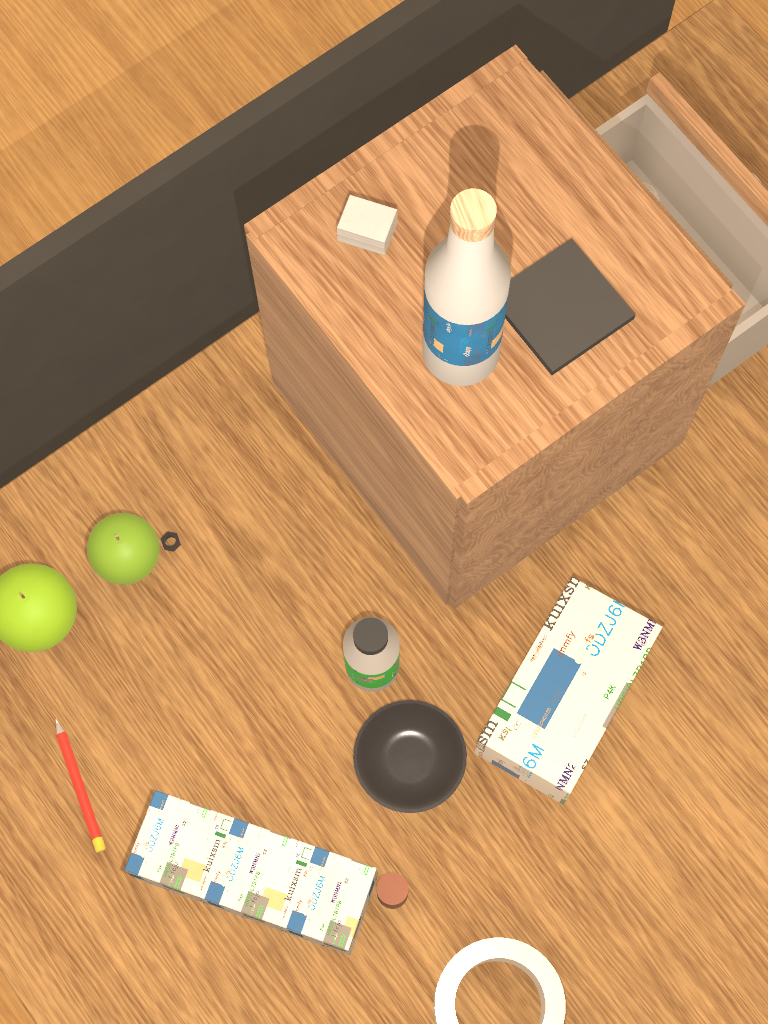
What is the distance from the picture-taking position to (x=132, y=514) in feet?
5.21

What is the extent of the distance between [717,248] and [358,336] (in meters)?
0.49

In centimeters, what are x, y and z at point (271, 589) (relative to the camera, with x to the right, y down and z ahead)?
(-10.5, 7.2, 160.9)

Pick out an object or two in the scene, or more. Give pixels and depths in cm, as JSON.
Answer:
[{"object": "box", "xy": [567, 690], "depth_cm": 151.1}, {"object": "tile", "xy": [564, 307], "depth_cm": 134.2}]

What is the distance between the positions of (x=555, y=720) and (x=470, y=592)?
0.499ft

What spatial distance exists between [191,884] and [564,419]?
507 mm

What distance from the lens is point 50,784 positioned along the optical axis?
155.6 centimetres

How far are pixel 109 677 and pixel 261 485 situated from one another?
229 millimetres

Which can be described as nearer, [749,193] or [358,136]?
[749,193]

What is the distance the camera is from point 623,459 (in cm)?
153.7

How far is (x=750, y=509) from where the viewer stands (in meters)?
1.63

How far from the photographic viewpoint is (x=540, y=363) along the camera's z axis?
4.386 ft

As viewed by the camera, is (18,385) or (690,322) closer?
(690,322)

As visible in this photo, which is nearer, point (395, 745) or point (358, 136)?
point (395, 745)

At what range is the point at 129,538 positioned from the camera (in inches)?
61.53

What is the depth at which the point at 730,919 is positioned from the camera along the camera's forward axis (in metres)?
1.51

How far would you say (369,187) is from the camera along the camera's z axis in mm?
1384

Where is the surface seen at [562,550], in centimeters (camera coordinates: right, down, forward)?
(16.7, 3.6, 161.9)
